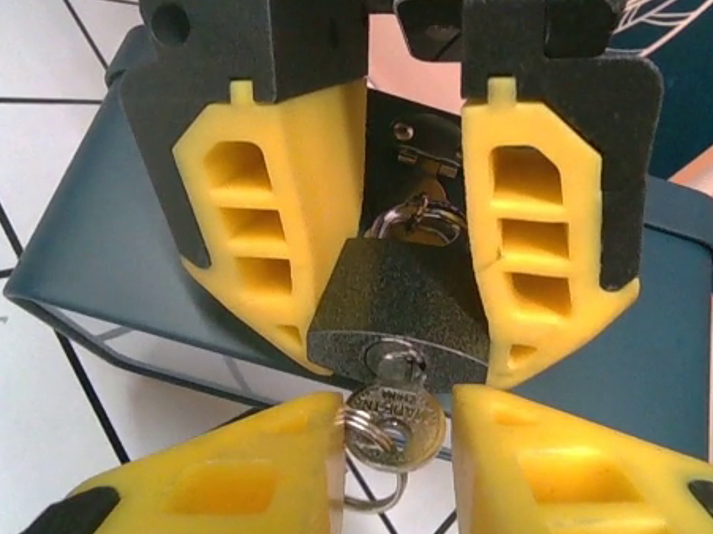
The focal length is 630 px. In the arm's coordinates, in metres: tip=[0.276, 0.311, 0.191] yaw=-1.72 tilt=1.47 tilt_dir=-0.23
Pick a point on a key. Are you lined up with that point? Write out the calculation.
Key: pixel (388, 411)
Going straight down, the gripper lands at: (397, 420)
Gap right in the image ≈ -0.004 m
Gap up in the image ≈ -0.002 m
Image right, in the arm's axes = (cos(yaw), sin(yaw)) = (cos(-1.72), sin(-1.72)) = (-0.149, -0.989)
Image up, in the arm's axes = (-sin(yaw), cos(yaw)) = (0.989, -0.149)
Move = gap right * image right + gap up * image up = -0.004 * (-0.149, -0.989) + (-0.002) * (0.989, -0.149) = (-0.001, 0.004) m
New position = tip + move = (0.276, 0.311) + (-0.001, 0.004) = (0.275, 0.315) m
Length of the move = sqrt((-0.001)^2 + 0.004^2) = 0.004 m
Lined up (within 0.02 m)? 0.004 < 0.02, so yes
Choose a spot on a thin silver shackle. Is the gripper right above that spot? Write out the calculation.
Thin silver shackle: pixel (419, 225)
Going straight down, the gripper lands at: (397, 420)
Gap right in the image ≈ 0.006 m
Gap up in the image ≈ 0.053 m
Image right, in the arm's axes = (cos(yaw), sin(yaw)) = (cos(-1.72), sin(-1.72)) = (-0.149, -0.989)
Image up, in the arm's axes = (-sin(yaw), cos(yaw)) = (0.989, -0.149)
Move = gap right * image right + gap up * image up = 0.006 * (-0.149, -0.989) + 0.053 * (0.989, -0.149) = (0.052, -0.014) m
New position = tip + move = (0.276, 0.311) + (0.052, -0.014) = (0.328, 0.297) m
Length of the move = sqrt(0.052^2 + (-0.014)^2) = 0.054 m
Lined up (within 0.02 m)? 0.054 >= 0.02, so no
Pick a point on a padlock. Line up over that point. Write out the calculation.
Padlock: pixel (397, 319)
Going straight down, the gripper lands at: (397, 420)
Gap right in the image ≈ -0.003 m
Gap up in the image ≈ 0.017 m
Image right, in the arm's axes = (cos(yaw), sin(yaw)) = (cos(-1.72), sin(-1.72)) = (-0.149, -0.989)
Image up, in the arm's axes = (-sin(yaw), cos(yaw)) = (0.989, -0.149)
Move = gap right * image right + gap up * image up = -0.003 * (-0.149, -0.989) + 0.017 * (0.989, -0.149) = (0.017, 0.000) m
New position = tip + move = (0.276, 0.311) + (0.017, 0.000) = (0.293, 0.311) m
Length of the move = sqrt(0.017^2 + 0.000^2) = 0.017 m
Lined up already (within 0.02 m)? 0.017 < 0.02, so yes
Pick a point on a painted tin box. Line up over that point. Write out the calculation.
Painted tin box: pixel (70, 256)
Going straight down, the gripper lands at: (397, 420)
Gap right in the image ≈ -0.051 m
Gap up in the image ≈ 0.046 m
Image right, in the arm's axes = (cos(yaw), sin(yaw)) = (cos(-1.72), sin(-1.72)) = (-0.149, -0.989)
Image up, in the arm's axes = (-sin(yaw), cos(yaw)) = (0.989, -0.149)
Move = gap right * image right + gap up * image up = -0.051 * (-0.149, -0.989) + 0.046 * (0.989, -0.149) = (0.053, 0.044) m
New position = tip + move = (0.276, 0.311) + (0.053, 0.044) = (0.329, 0.355) m
Length of the move = sqrt(0.053^2 + 0.044^2) = 0.069 m
Lined up already (within 0.02 m)? 0.069 >= 0.02, so no
